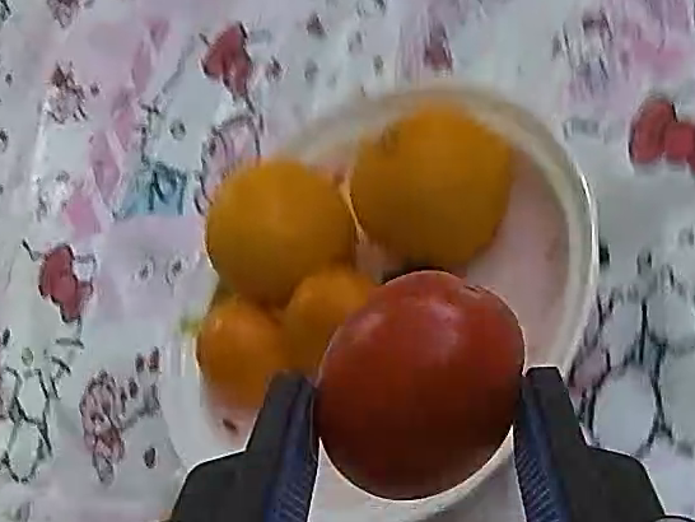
[request] Seen through the back of a slide of this image, which side holds the white plate located at (549,288), left or right?
A: right
B: left
[reply] B
[request] If you covered the left half of this photo with your hand, would most of the white plate located at (549,288) still be visible?
A: yes
B: no
[reply] A
